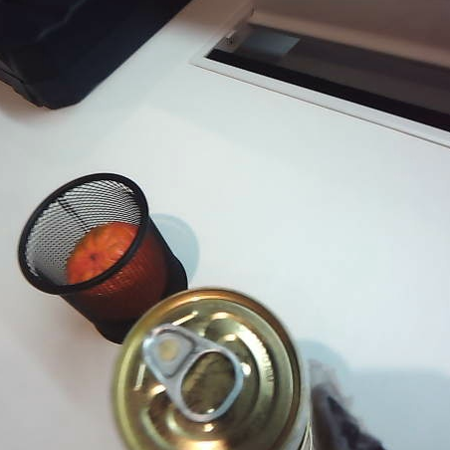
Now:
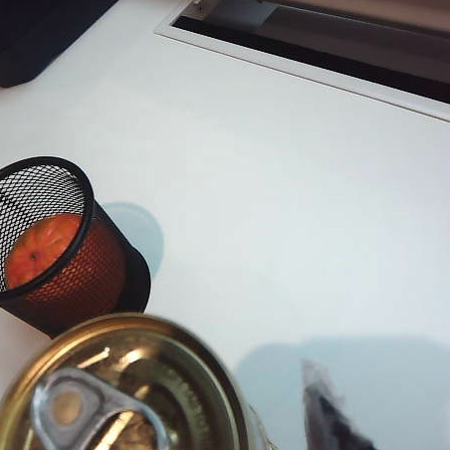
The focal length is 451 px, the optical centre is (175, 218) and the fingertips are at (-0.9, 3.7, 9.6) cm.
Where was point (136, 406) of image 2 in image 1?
[218, 348]
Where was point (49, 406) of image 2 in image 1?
[156, 349]
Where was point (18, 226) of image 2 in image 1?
[76, 232]
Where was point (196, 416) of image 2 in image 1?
[262, 355]
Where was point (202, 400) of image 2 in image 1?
[266, 345]
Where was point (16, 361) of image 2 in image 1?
[67, 352]
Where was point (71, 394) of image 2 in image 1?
[170, 341]
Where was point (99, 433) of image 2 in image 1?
[192, 366]
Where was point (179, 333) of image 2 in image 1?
[248, 300]
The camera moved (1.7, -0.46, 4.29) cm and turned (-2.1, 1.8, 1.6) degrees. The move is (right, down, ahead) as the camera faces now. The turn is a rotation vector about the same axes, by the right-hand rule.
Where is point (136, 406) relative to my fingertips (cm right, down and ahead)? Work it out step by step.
Same point in image 1: (218, 348)
Lens distortion: small
Corrected for the turn = (218, 348) rotated by (2.1, -1.8, -1.6) degrees = (207, 329)
Parallax in y = 329 − 406 = -77 px
Pixels from centre = 329 − 218 = 111 px
Depth = (focal length × move down − pixels from centre × move ahead) ÷ parallax = (451 × (-0.46) − 111 × 4.29) ÷ (-77) = (-207.46 − 476.19) ÷ (-77) = -683.65 ÷ (-77) = 8.9 cm
Right of the camera = (x − centre x) × depth ÷ focal length = (136 − 175) × 8.9 ÷ 451 = -0.8 cm
Down from the camera = (y − centre y) × depth ÷ focal length = (406 − 218) × 8.9 ÷ 451 = 3.7 cm
Offset = (right, down, depth) − fingertips = (-0.8, 3.7, 8.9) − (-0.9, 3.7, 9.6) = (0.1, 0.0, -0.7) cm
Between the fingers? yes
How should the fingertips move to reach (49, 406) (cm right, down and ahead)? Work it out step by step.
Same point in image 1: (156, 349)
Lens distortion: small
Corrected for the turn = (156, 349) rotated by (2.1, -1.8, -1.6) degrees = (145, 332)
Parallax in x = 145 − 49 = 96 px
Pixels from centre = 145 − 175 = -30 px
Depth = (focal length × move right − pixels from centre × move ahead) ÷ parallax = (451 × 1.7 − (-30) × 4.29) ÷ 96 = (766.7 − (-128.7)) ÷ 96 = 895.4 ÷ 96 = 9.3 cm
Right of the camera = (x − centre x) × depth ÷ focal length = (49 − 175) × 9.3 ÷ 451 = -2.6 cm
Down from the camera = (y − centre y) × depth ÷ focal length = (406 − 218) × 9.3 ÷ 451 = 3.9 cm
Offset = (right, down, depth) − fingertips = (-2.6, 3.9, 9.3) − (-0.9, 3.7, 9.6) = (-1.7, 0.2, -0.3) cm
Between the fingers? yes
